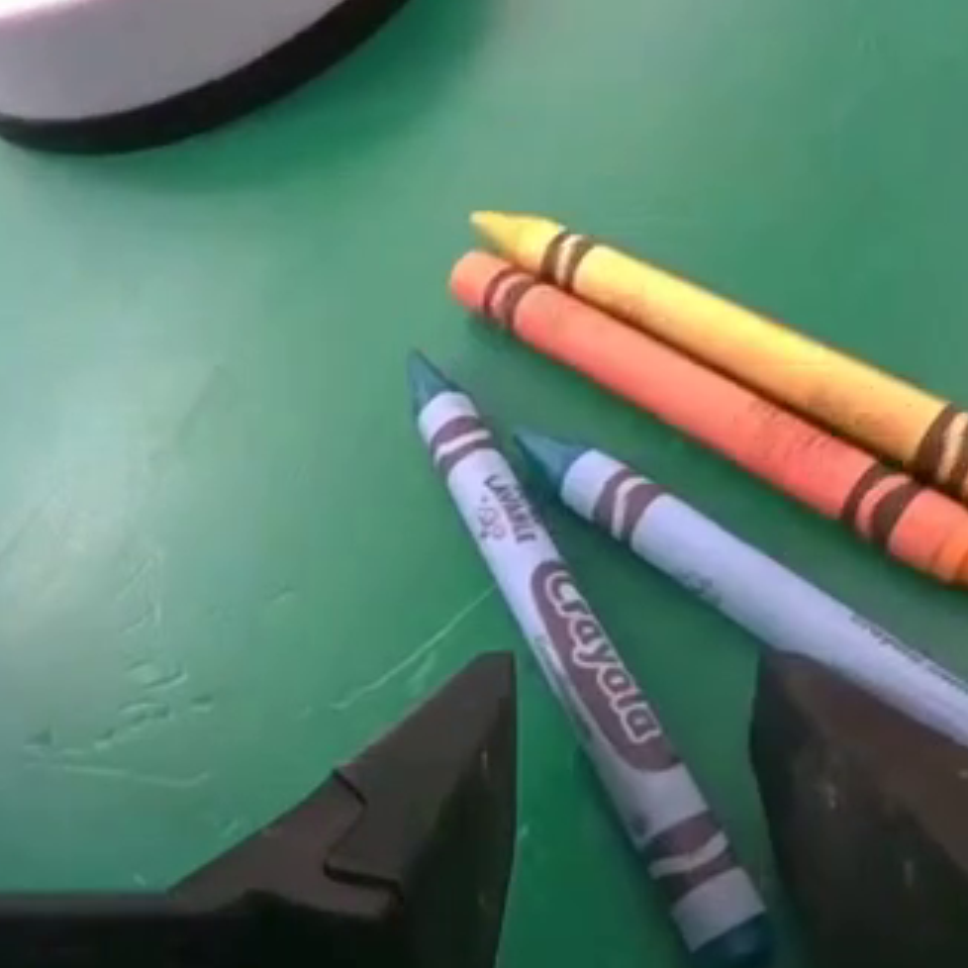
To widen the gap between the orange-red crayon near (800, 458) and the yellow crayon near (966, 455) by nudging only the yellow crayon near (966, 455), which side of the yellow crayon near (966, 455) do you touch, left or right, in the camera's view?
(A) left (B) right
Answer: A
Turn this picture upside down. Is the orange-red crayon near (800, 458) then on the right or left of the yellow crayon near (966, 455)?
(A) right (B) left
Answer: A
